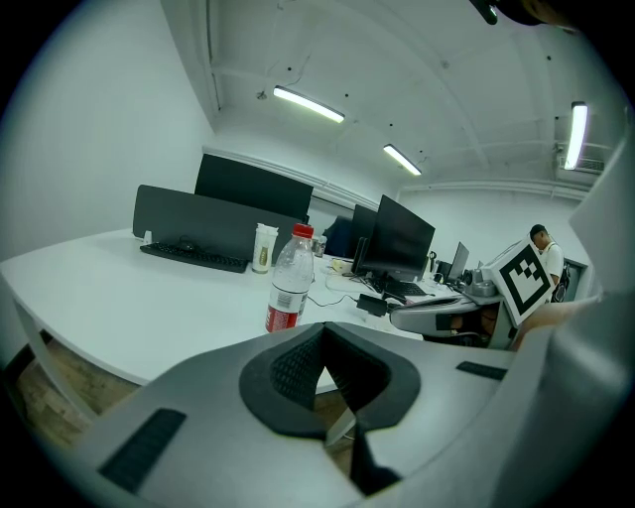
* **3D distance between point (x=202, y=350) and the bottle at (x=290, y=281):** 19.2 centimeters
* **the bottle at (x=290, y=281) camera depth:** 22.1 centimeters
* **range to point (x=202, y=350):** 18.1 centimeters
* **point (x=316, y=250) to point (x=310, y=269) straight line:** 105.9 centimeters
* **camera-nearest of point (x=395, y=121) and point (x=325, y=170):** point (x=395, y=121)
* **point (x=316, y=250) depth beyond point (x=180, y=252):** 83.2 centimeters
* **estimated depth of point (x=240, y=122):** 240.8 centimeters
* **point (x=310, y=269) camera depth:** 23.7 centimeters
